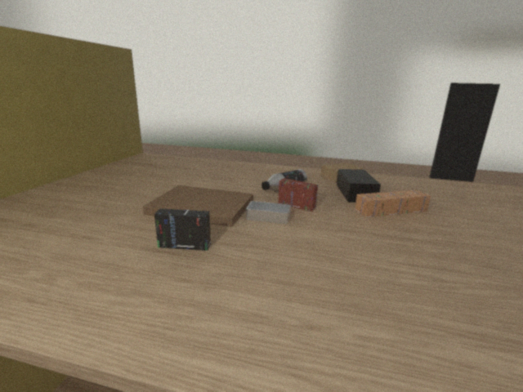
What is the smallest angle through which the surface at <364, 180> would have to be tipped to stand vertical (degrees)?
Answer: About 89 degrees.
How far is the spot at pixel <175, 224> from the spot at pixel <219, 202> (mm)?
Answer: About 237 mm.
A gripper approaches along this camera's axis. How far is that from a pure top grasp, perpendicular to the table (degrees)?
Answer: About 70 degrees.
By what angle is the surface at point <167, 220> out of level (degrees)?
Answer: About 90 degrees.
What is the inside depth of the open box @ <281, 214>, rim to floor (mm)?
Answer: About 29 mm.
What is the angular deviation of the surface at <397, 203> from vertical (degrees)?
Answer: About 0 degrees.
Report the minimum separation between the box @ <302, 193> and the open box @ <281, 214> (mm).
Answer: About 58 mm.
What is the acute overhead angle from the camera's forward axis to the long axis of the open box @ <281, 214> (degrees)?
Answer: About 79 degrees.
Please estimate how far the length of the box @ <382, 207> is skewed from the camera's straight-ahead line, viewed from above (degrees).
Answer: About 74 degrees.
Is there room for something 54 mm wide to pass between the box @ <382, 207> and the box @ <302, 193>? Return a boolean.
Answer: True
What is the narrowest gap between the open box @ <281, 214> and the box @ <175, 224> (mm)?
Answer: About 159 mm.
